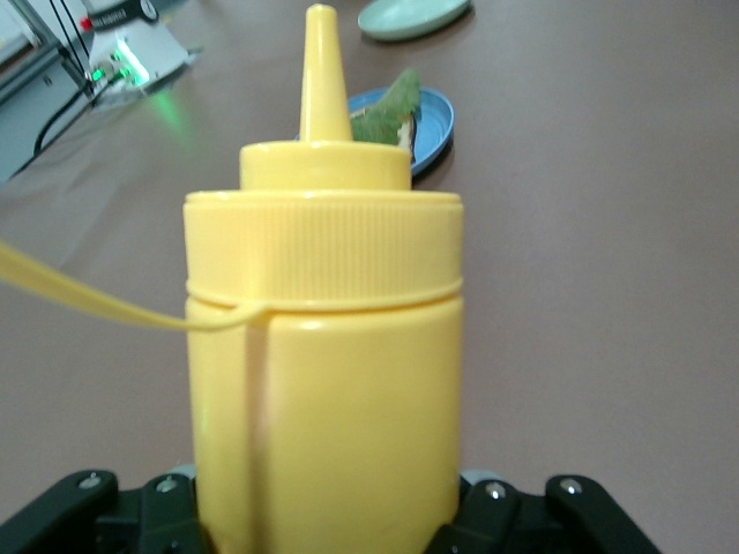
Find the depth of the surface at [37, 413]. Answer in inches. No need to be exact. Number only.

16

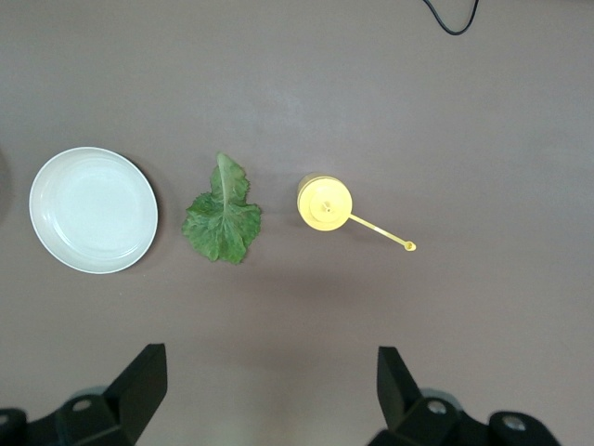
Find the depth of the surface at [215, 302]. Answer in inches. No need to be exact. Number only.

24

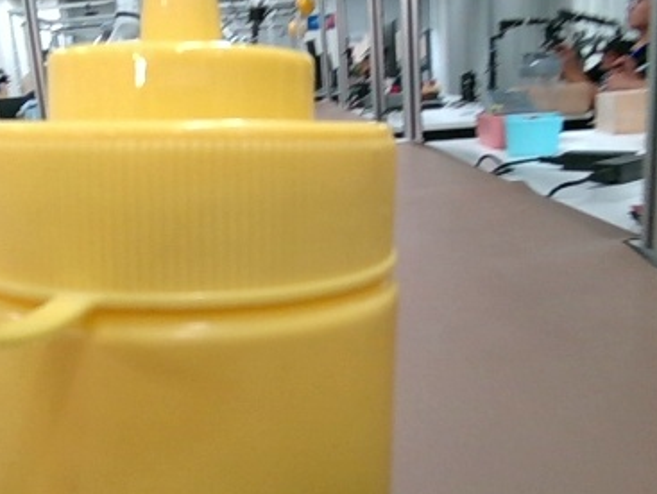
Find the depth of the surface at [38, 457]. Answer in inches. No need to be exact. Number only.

3

